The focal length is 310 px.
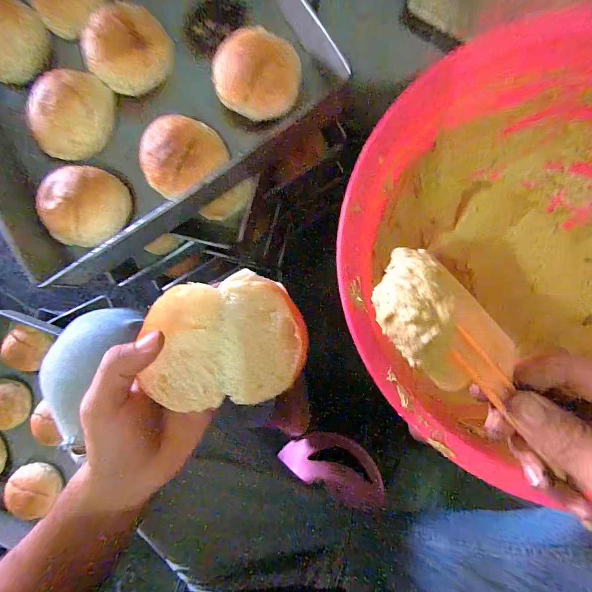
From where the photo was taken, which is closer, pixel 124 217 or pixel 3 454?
pixel 124 217

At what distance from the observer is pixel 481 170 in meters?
0.360

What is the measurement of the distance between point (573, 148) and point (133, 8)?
0.522 metres

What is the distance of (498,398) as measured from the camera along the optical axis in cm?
17.0

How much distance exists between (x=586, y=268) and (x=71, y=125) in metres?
0.637

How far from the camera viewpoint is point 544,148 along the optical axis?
337mm

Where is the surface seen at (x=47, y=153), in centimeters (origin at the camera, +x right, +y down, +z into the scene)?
(-31.4, -18.1, 39.5)

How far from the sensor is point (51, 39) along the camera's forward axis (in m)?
0.423

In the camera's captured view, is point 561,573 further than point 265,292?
Yes

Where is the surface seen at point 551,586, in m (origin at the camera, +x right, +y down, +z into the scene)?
(0.243, 0.277, 0.298)

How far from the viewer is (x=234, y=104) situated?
37.0 centimetres

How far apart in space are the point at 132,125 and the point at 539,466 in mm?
562

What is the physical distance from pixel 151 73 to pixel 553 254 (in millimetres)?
536

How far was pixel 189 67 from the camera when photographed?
1.481ft

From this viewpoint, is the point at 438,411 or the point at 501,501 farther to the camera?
the point at 501,501

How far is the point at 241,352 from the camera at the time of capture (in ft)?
0.832

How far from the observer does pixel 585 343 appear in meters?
0.349

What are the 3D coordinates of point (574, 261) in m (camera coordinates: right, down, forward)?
(0.326, -0.040, 0.366)

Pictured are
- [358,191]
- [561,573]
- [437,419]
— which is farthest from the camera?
[561,573]

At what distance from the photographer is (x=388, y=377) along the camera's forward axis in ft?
0.792

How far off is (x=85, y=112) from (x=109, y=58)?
0.233 feet

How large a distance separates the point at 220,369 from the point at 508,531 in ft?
1.172

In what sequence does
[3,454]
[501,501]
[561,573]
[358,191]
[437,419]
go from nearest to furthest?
[437,419], [358,191], [561,573], [501,501], [3,454]
